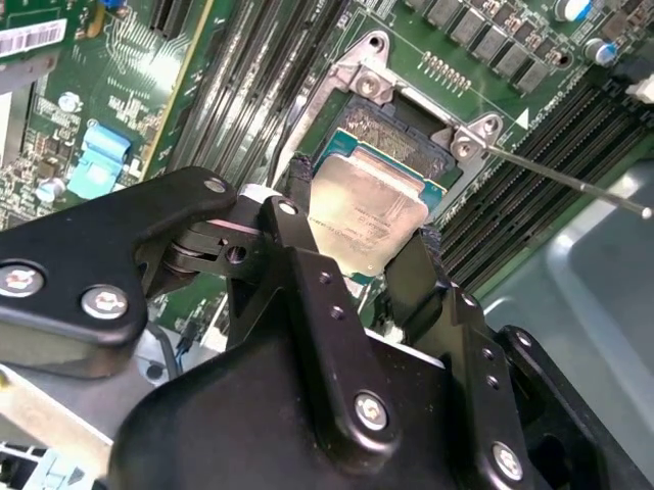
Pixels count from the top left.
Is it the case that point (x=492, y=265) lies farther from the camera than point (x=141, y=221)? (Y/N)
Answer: Y
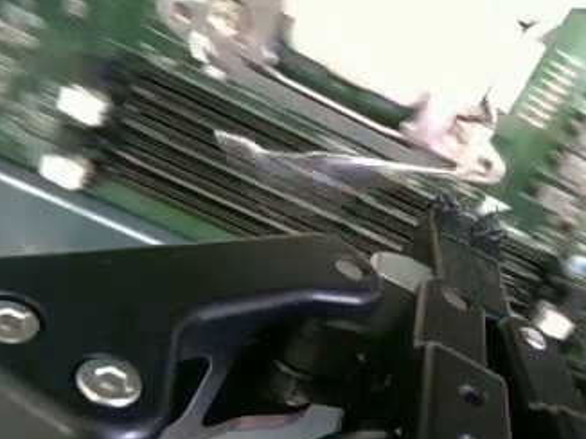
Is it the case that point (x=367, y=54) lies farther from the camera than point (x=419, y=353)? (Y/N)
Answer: Y
